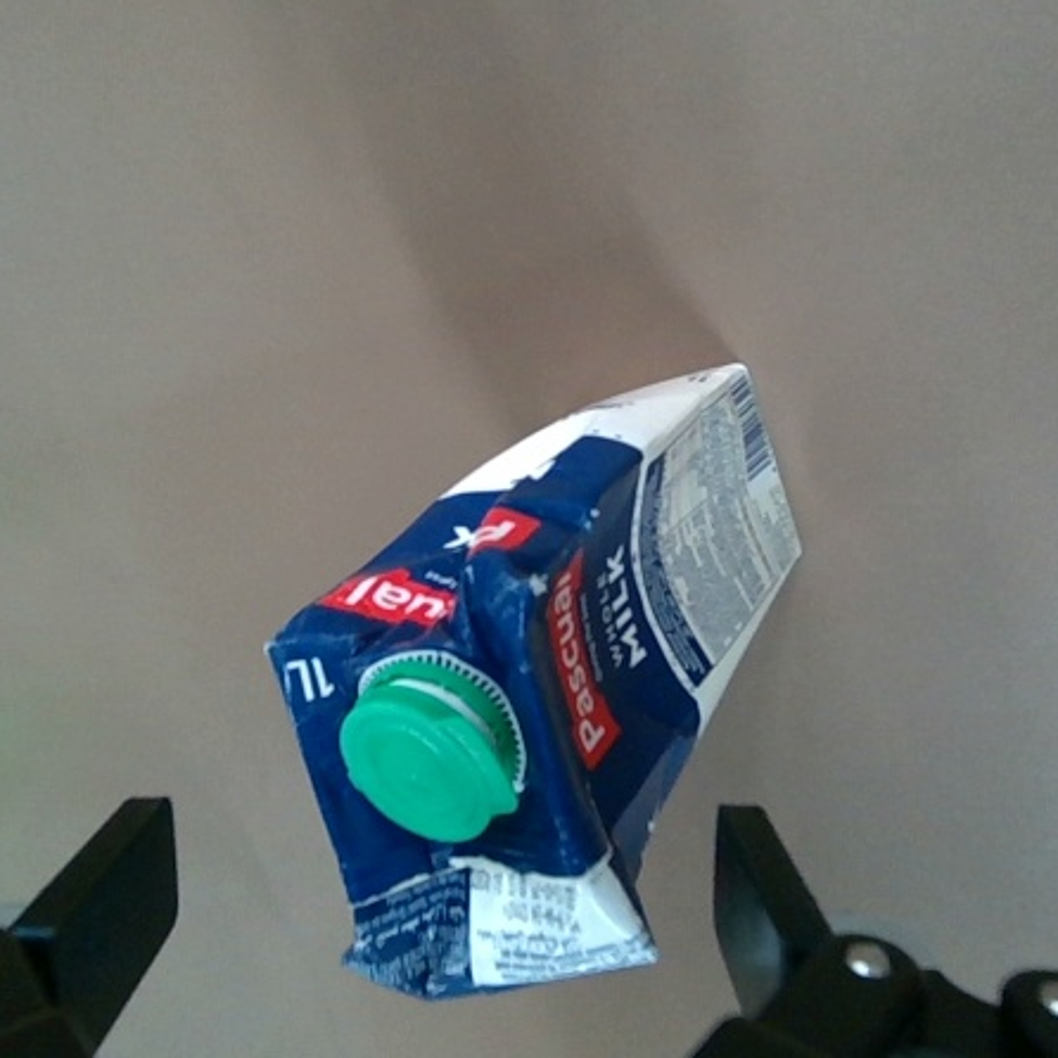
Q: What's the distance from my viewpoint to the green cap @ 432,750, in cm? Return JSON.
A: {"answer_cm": 14.8}
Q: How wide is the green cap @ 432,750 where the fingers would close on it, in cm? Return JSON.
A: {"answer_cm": 3.1}
